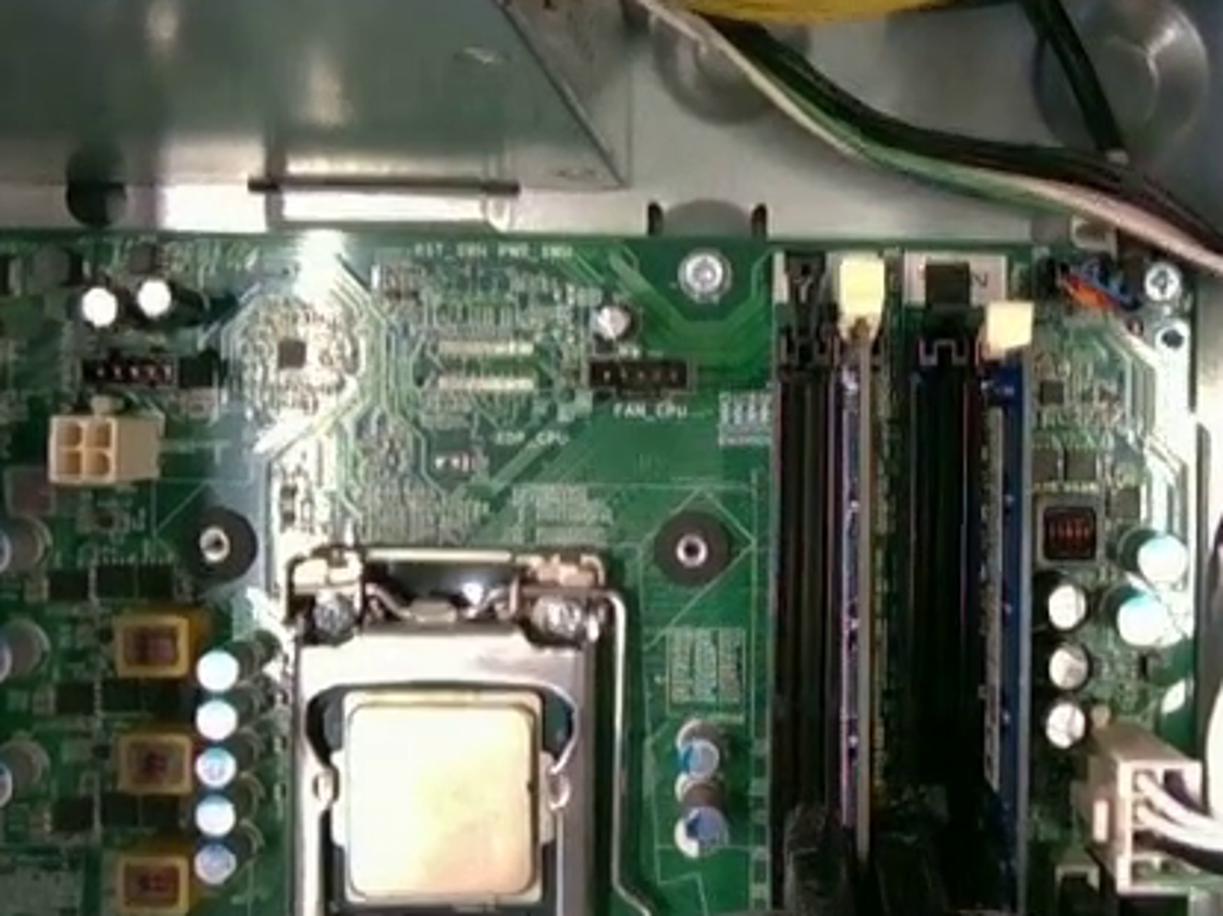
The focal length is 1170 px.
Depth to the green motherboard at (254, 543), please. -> about 183 millimeters
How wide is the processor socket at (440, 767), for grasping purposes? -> about 31 millimeters
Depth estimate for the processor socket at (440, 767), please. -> about 179 millimeters
